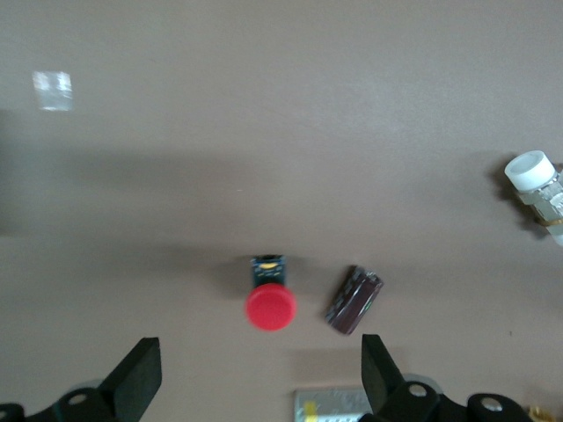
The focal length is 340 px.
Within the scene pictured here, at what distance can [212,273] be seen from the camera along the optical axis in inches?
12.78

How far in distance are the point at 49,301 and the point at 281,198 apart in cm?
24.0

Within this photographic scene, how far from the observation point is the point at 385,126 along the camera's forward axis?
1.003 feet

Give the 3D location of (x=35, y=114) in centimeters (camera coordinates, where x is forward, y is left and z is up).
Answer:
(28.2, 20.7, 8.4)

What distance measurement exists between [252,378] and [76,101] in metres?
0.31

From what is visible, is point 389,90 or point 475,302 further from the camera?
point 475,302

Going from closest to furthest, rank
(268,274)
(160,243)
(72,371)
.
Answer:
(268,274) < (160,243) < (72,371)

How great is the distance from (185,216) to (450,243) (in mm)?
258

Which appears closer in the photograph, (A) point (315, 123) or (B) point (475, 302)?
(A) point (315, 123)

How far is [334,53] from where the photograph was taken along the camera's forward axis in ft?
0.95

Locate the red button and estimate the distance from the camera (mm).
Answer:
[270,307], 254 mm

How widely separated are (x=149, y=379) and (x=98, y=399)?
0.04 meters

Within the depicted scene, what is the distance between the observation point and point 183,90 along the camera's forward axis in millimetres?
286

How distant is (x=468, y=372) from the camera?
0.37m

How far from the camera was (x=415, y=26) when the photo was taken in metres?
0.29

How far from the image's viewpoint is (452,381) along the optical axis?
14.74 inches

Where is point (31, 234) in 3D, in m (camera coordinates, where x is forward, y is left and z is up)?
(0.303, 0.227, -0.018)

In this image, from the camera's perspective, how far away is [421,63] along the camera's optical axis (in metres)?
0.30
